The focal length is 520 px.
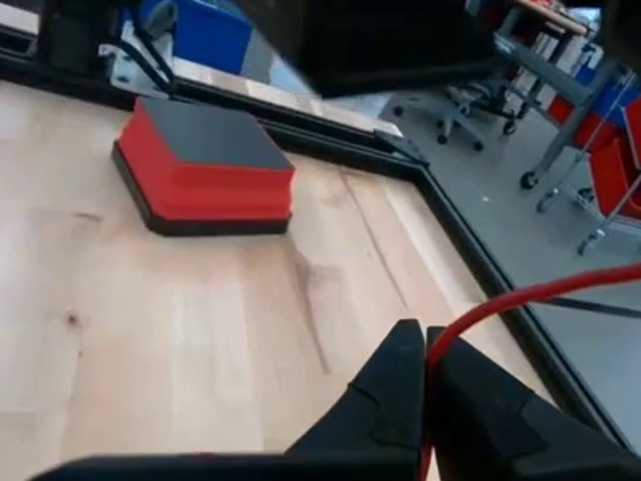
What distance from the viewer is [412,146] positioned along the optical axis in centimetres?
64.8

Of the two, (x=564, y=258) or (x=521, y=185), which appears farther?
(x=521, y=185)

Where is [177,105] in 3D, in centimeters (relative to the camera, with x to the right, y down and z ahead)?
(-10.8, -10.4, 41.4)

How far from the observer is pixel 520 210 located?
9.474 feet

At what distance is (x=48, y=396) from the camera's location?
245 millimetres

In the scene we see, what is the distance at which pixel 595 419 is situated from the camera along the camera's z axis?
334 millimetres

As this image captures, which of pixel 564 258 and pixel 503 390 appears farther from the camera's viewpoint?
pixel 564 258

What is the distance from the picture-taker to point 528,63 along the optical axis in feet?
11.127

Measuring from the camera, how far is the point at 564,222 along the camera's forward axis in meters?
3.005

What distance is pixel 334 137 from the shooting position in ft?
1.949

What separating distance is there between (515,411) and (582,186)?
3.499m

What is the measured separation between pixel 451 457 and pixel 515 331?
371 mm

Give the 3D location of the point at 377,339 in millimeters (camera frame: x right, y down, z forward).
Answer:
(40, 68, 356)

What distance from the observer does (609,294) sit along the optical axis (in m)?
2.420

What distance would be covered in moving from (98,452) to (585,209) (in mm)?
3400

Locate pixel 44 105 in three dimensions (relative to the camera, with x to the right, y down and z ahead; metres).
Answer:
(-0.223, -0.110, 0.450)

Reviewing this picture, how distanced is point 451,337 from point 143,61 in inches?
18.97

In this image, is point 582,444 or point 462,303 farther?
point 462,303

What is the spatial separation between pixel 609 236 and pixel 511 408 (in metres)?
3.467

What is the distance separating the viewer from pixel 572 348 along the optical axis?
1.877 metres

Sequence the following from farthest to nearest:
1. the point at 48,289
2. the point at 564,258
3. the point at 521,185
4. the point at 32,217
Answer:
the point at 521,185, the point at 564,258, the point at 32,217, the point at 48,289

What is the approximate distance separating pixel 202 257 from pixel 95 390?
12.6cm

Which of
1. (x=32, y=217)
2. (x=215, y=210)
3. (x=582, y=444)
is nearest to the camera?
(x=582, y=444)
